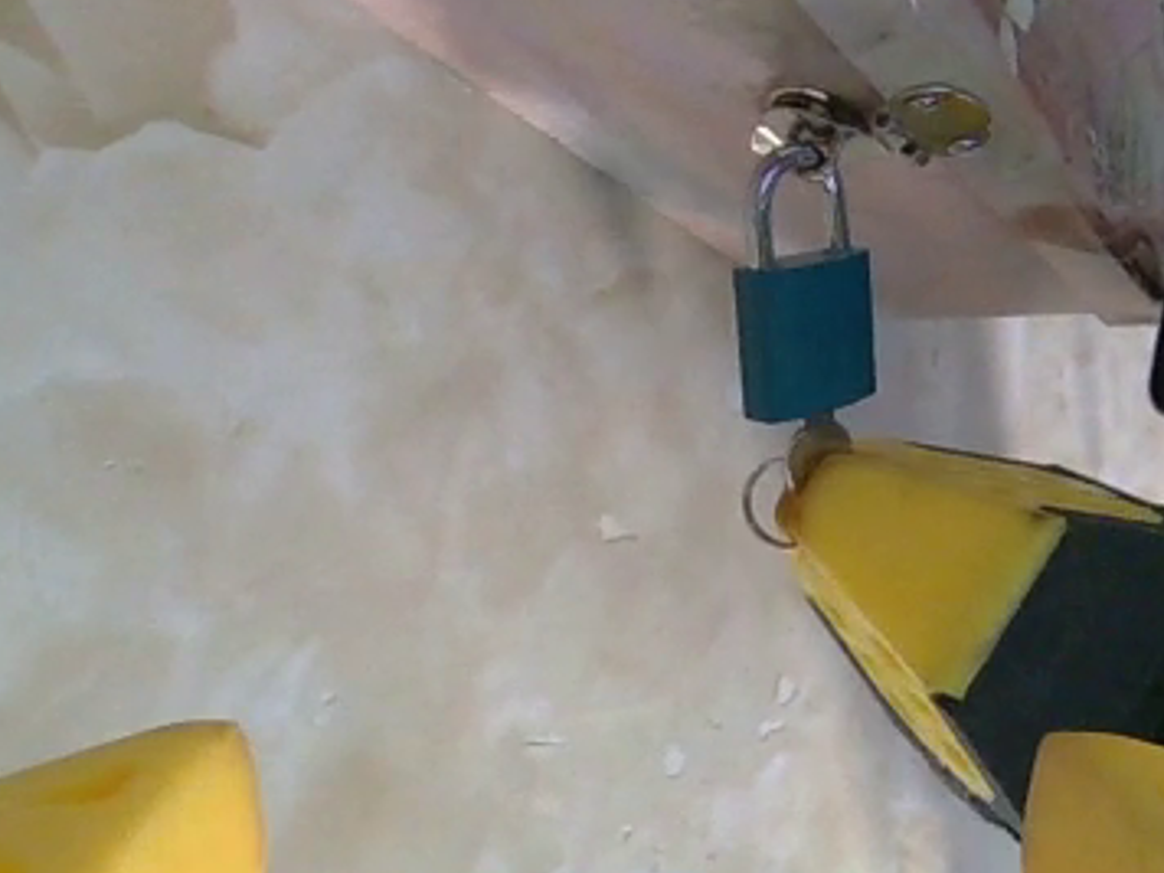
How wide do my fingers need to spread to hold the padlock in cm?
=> About 2.2 cm
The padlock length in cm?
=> About 4.3 cm
